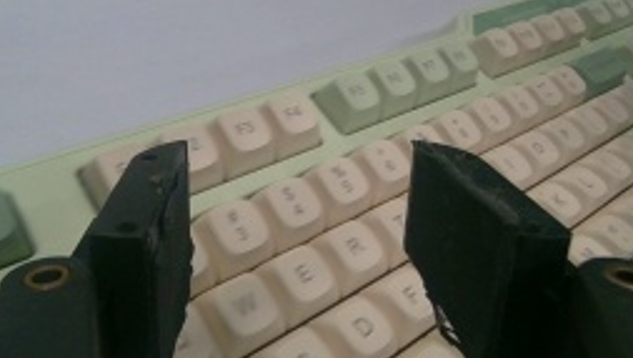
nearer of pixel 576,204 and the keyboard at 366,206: The keyboard at 366,206
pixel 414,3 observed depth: 321 mm
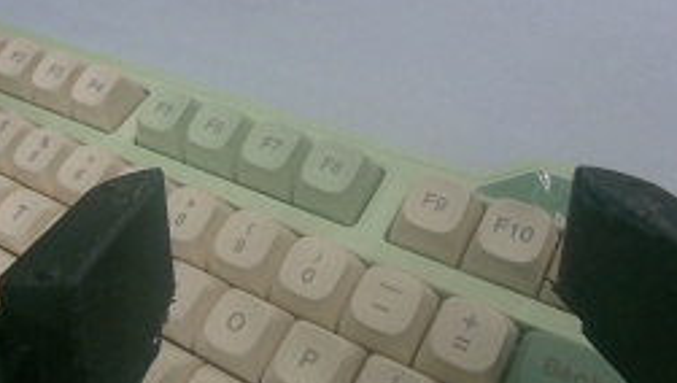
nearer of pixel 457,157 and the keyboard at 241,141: The keyboard at 241,141
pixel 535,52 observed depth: 226 mm
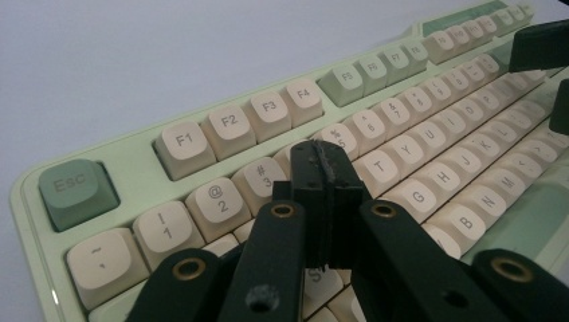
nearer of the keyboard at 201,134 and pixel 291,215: Pixel 291,215
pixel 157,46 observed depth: 191 mm
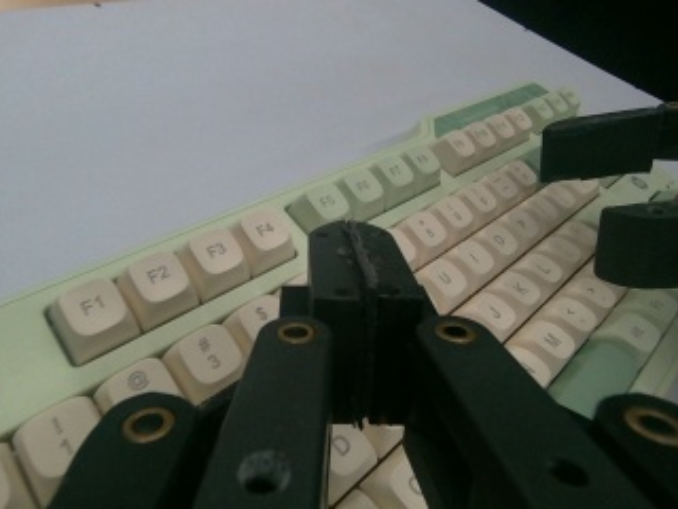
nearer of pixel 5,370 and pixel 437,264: Pixel 5,370
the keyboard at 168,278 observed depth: 125 mm
